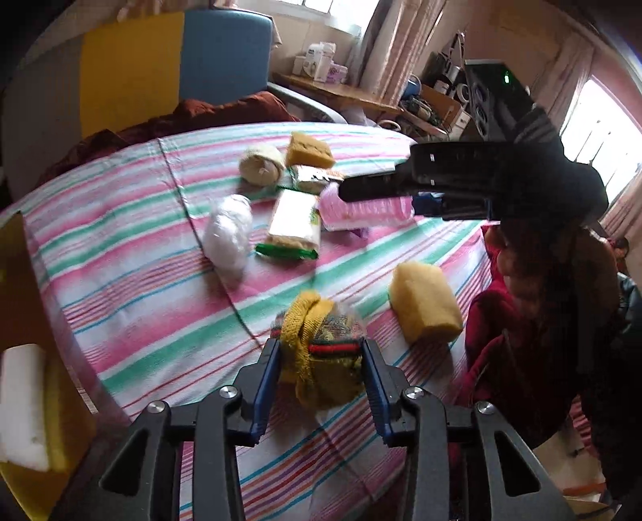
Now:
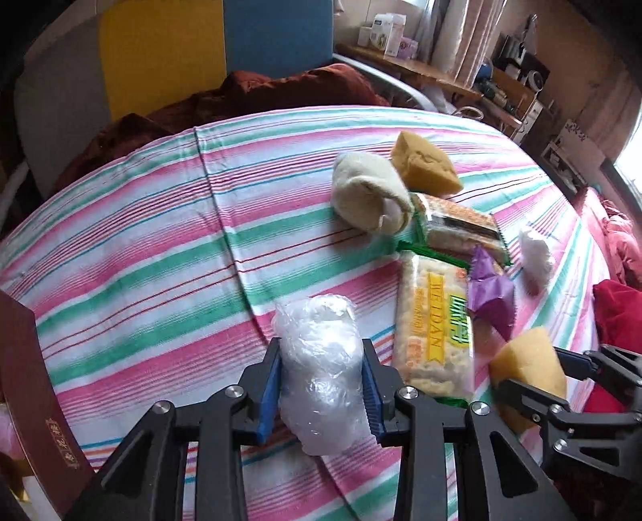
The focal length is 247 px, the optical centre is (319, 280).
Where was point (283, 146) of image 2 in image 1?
[215, 148]
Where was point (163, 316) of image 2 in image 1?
[140, 224]
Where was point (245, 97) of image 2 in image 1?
[192, 121]
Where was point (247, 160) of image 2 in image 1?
[192, 156]
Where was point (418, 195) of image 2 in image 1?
[297, 166]
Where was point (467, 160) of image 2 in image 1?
[355, 152]
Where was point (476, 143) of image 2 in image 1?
[371, 142]
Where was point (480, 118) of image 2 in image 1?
[398, 129]
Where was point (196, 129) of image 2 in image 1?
[158, 139]
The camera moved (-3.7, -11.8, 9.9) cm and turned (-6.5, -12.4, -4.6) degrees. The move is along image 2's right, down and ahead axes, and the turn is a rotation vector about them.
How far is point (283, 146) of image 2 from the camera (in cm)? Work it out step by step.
Same point in image 1: (215, 148)
Lens distortion: too large to triangulate
Depth ~ 22.5 cm
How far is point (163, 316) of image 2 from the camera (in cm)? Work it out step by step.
Same point in image 1: (140, 224)
Lens distortion: too large to triangulate
Depth ~ 12.7 cm
